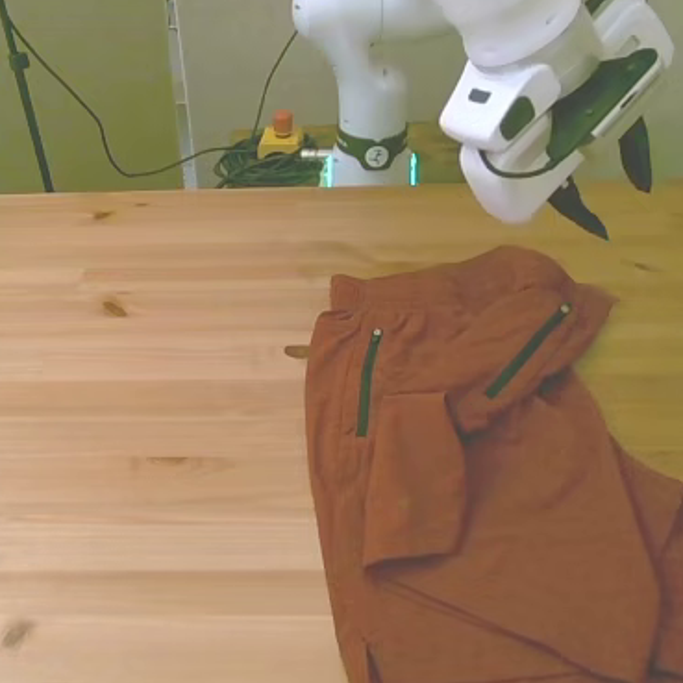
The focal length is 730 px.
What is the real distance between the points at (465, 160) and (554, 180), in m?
0.077
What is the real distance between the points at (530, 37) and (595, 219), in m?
0.195
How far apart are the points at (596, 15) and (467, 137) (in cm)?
14.2
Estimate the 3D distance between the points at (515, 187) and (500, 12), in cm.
13.8
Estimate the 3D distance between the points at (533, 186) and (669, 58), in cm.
14.8
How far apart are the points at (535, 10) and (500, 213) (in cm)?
15.2
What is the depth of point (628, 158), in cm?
61.4
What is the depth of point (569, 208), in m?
0.599
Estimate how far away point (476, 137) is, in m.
0.522
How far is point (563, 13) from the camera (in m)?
0.492
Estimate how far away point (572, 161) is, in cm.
57.4
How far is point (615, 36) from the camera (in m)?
0.547
